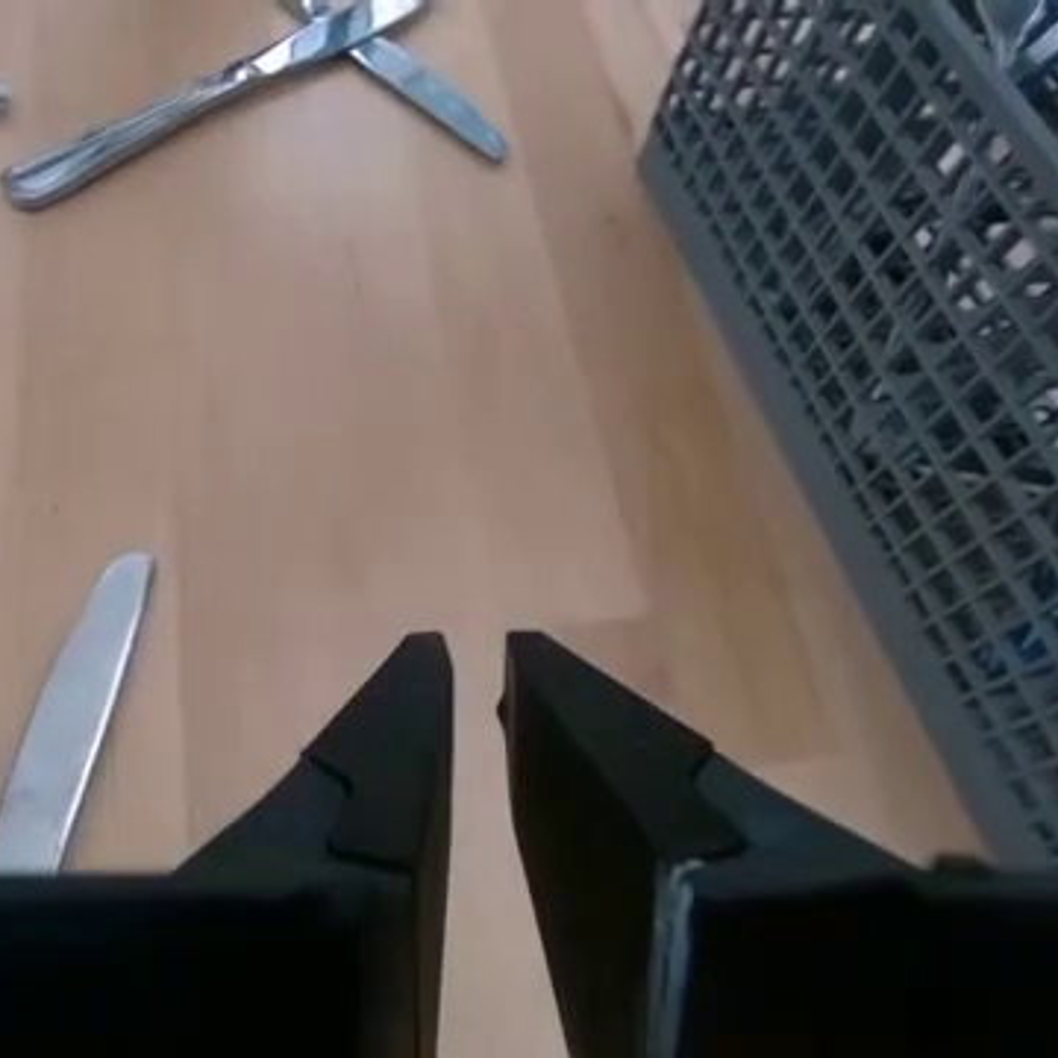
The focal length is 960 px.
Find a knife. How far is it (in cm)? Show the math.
Pixel: (57, 753)
Endpoints: (36, 703), (106, 727)
Size in pixels = sqrt((106 - 36)^2 + (727 - 703)^2) = 74 px
Real size ≈ 2.0 cm
Depth = focal length * real size / size in pixels = 960 * 2.0 / 74 = 25.9 cm
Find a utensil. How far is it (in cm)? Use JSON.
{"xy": [39, 180], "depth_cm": 34.2}
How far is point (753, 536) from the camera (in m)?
0.312
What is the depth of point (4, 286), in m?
0.322
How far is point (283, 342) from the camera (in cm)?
32.5
